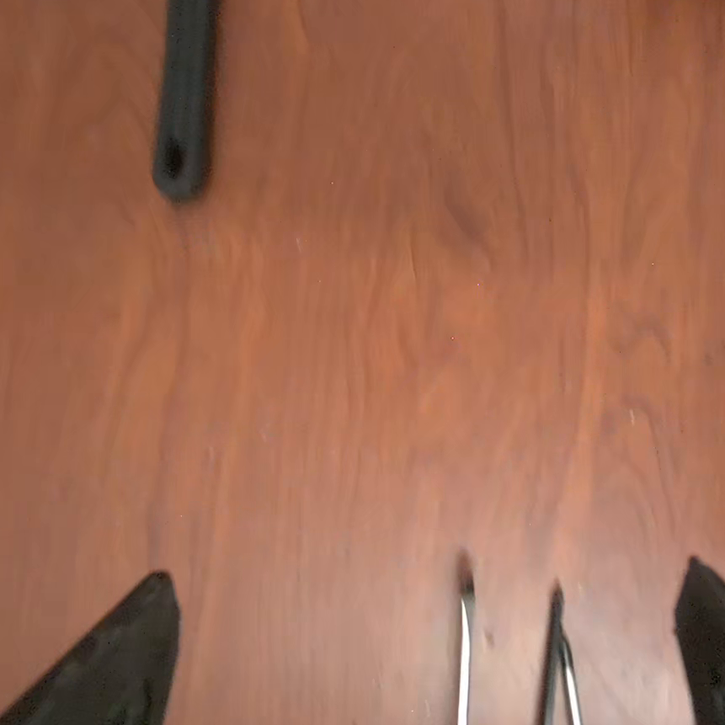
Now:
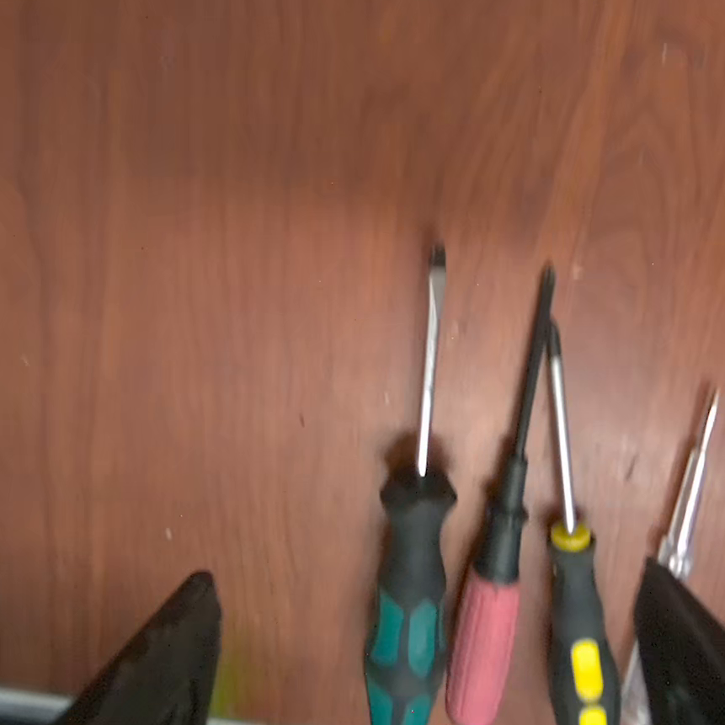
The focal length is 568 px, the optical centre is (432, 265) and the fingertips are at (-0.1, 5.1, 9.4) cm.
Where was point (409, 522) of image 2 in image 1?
out of view
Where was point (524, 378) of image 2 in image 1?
[543, 688]
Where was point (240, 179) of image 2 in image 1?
[314, 518]
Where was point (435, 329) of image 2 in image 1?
[468, 646]
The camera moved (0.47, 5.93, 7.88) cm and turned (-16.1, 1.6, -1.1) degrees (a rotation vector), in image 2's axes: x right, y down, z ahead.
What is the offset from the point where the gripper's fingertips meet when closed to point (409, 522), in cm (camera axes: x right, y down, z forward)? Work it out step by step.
Same point in image 1: out of view, so can't triangulate
Estimated depth ≈ 20.1 cm
Right of the camera ≈ -0.8 cm
Down from the camera ≈ 8.5 cm
Offset = (right, down, depth) − fingertips = (-0.8, 8.5, 20.1) − (-0.1, 5.1, 9.4) = (-0.7, 3.4, 10.7) cm
Would the fingertips close on that exact spot? no
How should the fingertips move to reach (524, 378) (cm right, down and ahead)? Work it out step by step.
Same point in image 1: (543, 688)
Lens distortion: small, but non-square pixels can throw off triangulation
Estimated depth ≈ 21.3 cm
Right of the camera ≈ 3.4 cm
Down from the camera ≈ 4.0 cm
Offset = (right, down, depth) − fingertips = (3.4, 4.0, 21.3) − (-0.1, 5.1, 9.4) = (3.5, -1.1, 11.9) cm
Would the fingertips close on that exact spot? no
